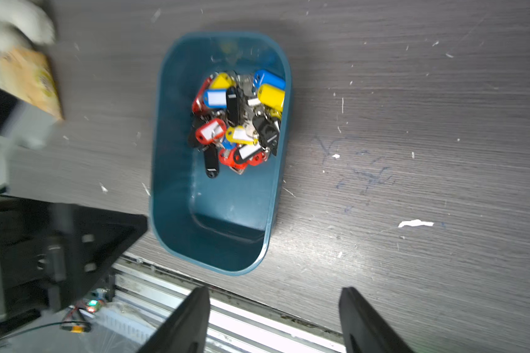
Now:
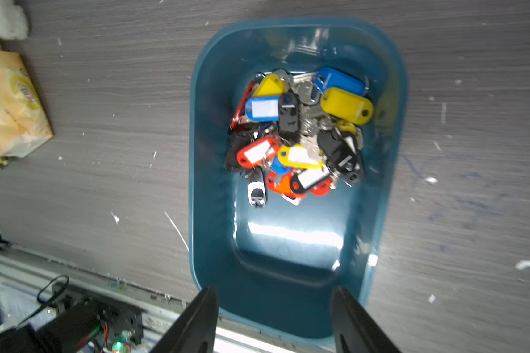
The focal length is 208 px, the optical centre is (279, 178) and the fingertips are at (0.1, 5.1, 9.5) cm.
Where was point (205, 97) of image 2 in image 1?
[171, 87]
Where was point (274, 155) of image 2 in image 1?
[223, 134]
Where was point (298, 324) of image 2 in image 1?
[229, 265]
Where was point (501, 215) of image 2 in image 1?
[384, 183]
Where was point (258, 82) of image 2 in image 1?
[213, 78]
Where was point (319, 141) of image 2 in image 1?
[254, 123]
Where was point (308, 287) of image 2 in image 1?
[246, 243]
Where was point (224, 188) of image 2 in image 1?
[185, 160]
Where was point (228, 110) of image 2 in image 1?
[190, 99]
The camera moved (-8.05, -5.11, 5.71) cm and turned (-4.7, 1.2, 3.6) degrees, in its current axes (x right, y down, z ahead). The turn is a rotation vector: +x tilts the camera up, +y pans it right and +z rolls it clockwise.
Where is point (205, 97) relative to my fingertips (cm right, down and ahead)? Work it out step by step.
Same point in image 1: (171, 87)
Lens distortion: small
Without the rotation = (171, 87) rotated by (4.7, -1.2, -3.6) degrees = (155, 72)
Shift in x = 155 - 205 = -50 px
Pixels from centre = 155 - 279 = -124 px
Depth = (focal length * move right - pixels from centre * move ahead) / shift = (208 * (-8.05) - (-124) * 5.71) / (-50) = (-1674.4 - (-708.04)) / (-50) = -966.36 / (-50) = 19.3 cm
Right of the camera ≈ -6.8 cm
Down from the camera ≈ -7.0 cm
Offset = (right, down, depth) - fingertips = (-6.8, -7.0, 19.3) - (0.1, 5.1, 9.5) = (-6.9, -12.1, 9.8) cm
Between the fingers? no
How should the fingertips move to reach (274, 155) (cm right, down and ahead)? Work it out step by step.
Same point in image 1: (223, 134)
Lens distortion: small
Without the rotation = (223, 134) rotated by (4.7, -1.2, -3.6) degrees = (214, 119)
Shift in x = 214 - 274 = -60 px
Pixels from centre = 214 - 279 = -65 px
Depth = (focal length * move right - pixels from centre * move ahead) / shift = (208 * (-8.05) - (-65) * 5.71) / (-60) = (-1674.4 - (-371.15)) / (-60) = -1303.25 / (-60) = 21.7 cm
Right of the camera = (x - centre x) * depth / focal length = (274 - 279) * 21.7 / 208 = -0.5 cm
Down from the camera = (y - centre y) * depth / focal length = (155 - 178) * 21.7 / 208 = -2.4 cm
Offset = (right, down, depth) - fingertips = (-0.5, -2.4, 21.7) - (0.1, 5.1, 9.5) = (-0.6, -7.5, 12.2) cm
Between the fingers? no
